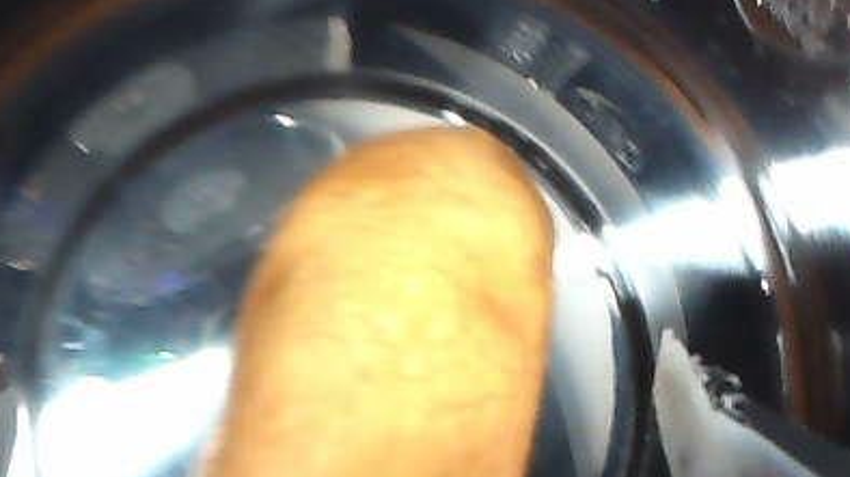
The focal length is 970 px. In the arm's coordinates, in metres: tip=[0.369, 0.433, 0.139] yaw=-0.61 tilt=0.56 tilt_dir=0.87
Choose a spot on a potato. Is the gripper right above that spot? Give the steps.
Potato: pixel (382, 374)
Spot straight below the gripper: (341, 385)
Gap right in the picture: about 0.006 m
Gap up in the picture: about 0.002 m
Picture right, in the arm's axes = (cos(yaw), sin(yaw)) = (cos(-0.61), sin(-0.61)) = (0.820, -0.573)
Picture up, in the arm's axes = (-sin(yaw), cos(yaw)) = (0.573, 0.820)
Move = gap right * picture right + gap up * picture up = 0.006 * (0.820, -0.573) + 0.002 * (0.573, 0.820) = (0.006, -0.002) m
Goal = tip + move = (0.369, 0.433) + (0.006, -0.002) = (0.375, 0.431) m
Length of the move = sqrt(0.006^2 + (-0.002)^2) = 0.006 m
Lined up (within 0.02 m)? 0.006 < 0.02, so yes
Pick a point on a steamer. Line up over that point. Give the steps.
Steamer: pixel (760, 182)
Spot straight below the gripper: (341, 385)
Gap right in the picture: about 0.078 m
Gap up in the picture: about 0.037 m
Picture right, in the arm's axes = (cos(yaw), sin(yaw)) = (cos(-0.61), sin(-0.61)) = (0.820, -0.573)
Picture up, in the arm's axes = (-sin(yaw), cos(yaw)) = (0.573, 0.820)
Move = gap right * picture right + gap up * picture up = 0.078 * (0.820, -0.573) + 0.037 * (0.573, 0.820) = (0.085, -0.014) m
Goal = tip + move = (0.369, 0.433) + (0.085, -0.014) = (0.454, 0.419) m
Length of the move = sqrt(0.085^2 + (-0.014)^2) = 0.086 m
Lined up already (within 0.02 m)? 0.086 >= 0.02, so no
